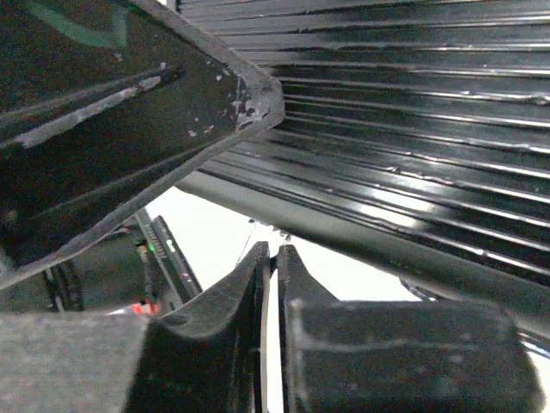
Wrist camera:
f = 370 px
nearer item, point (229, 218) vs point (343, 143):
Point (343, 143)
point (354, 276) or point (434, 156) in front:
Point (434, 156)
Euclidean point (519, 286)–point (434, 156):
3.5 cm
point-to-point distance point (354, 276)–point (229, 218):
9.8 cm
